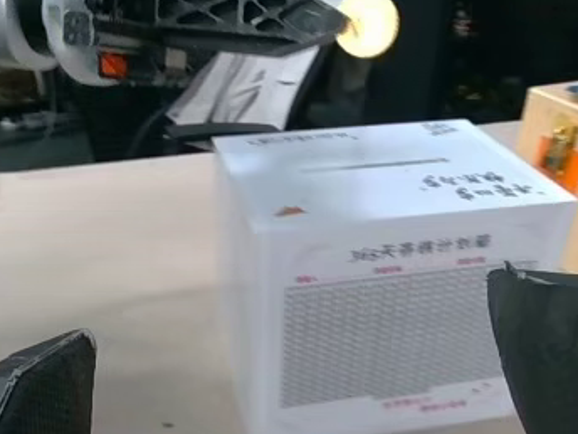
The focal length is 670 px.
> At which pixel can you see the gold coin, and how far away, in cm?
I can't answer that: there isn't a gold coin in the photo.
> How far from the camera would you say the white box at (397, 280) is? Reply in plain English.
The depth of the white box at (397, 280) is 32.6 cm.
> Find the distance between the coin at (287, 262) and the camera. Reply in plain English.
I can't spot any coin.
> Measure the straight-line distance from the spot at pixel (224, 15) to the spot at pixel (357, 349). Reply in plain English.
Straight-line distance, the spot at pixel (224, 15) to the spot at pixel (357, 349): 17.4 cm.
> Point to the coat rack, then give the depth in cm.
I can't answer that: there isn't a coat rack in the photo.
